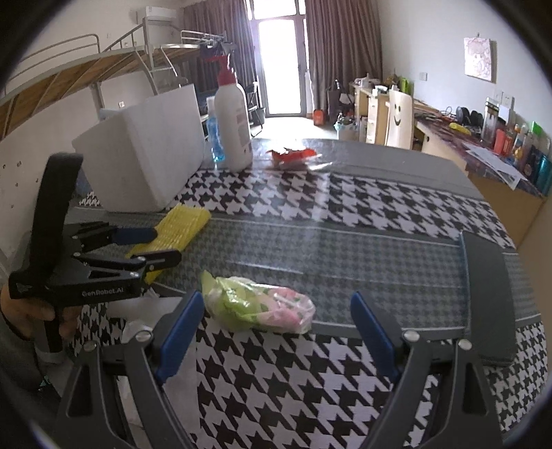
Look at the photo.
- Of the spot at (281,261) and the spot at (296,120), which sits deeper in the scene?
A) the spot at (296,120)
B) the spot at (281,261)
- A
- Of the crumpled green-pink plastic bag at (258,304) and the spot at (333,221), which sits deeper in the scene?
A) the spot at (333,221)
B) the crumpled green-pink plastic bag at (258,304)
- A
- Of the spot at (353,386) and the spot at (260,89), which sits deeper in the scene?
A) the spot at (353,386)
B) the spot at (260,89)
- B
